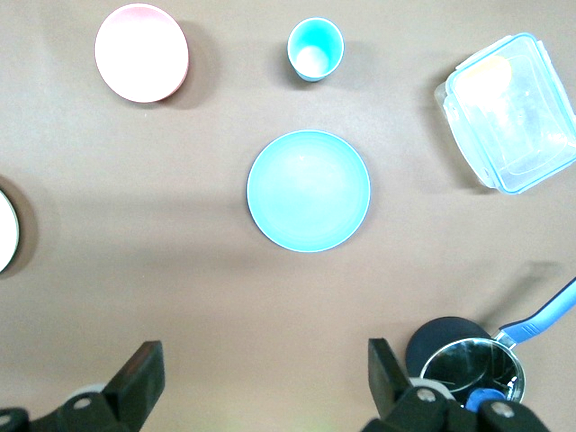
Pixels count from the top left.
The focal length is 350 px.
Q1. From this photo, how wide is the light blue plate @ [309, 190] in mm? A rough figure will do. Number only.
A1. 205

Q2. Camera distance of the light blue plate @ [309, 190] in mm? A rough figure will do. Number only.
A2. 587

